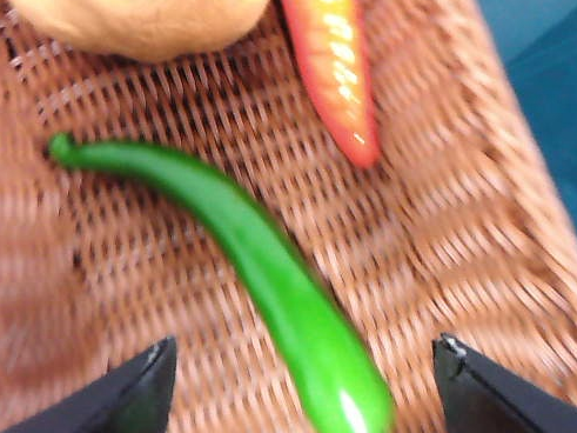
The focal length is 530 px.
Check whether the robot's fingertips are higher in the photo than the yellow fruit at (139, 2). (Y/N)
N
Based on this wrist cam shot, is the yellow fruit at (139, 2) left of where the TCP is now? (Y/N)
Y
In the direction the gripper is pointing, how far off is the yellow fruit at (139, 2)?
8.1 centimetres
